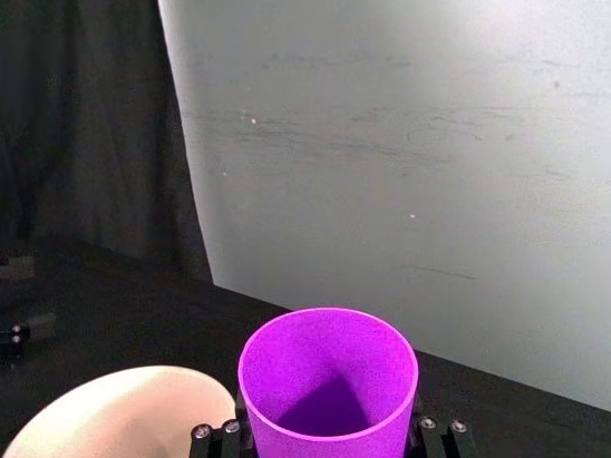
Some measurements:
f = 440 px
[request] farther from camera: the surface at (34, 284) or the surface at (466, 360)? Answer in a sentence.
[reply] For the surface at (34, 284) versus the surface at (466, 360), the deeper object is the surface at (466, 360).
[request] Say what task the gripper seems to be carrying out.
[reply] Holding or moving a cup near a bowl
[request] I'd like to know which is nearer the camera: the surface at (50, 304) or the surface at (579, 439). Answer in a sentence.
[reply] Measured from the camera, the closer of the surface at (50, 304) and the surface at (579, 439) is the surface at (579, 439).
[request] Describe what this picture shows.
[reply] A bright purple cup sits between dark gripper fingers, with a pale bowl to its left on a black surface and a scuffed grey panel behind.
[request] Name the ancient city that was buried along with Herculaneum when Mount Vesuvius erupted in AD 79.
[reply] The city was Pompeii.
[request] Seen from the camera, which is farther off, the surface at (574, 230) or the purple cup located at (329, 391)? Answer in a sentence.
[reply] Of the surface at (574, 230) and the purple cup located at (329, 391), the one with the larger depth is the surface at (574, 230).
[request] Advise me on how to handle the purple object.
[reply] Grip its sides gently and keep it upright
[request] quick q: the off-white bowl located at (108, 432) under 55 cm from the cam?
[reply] yes
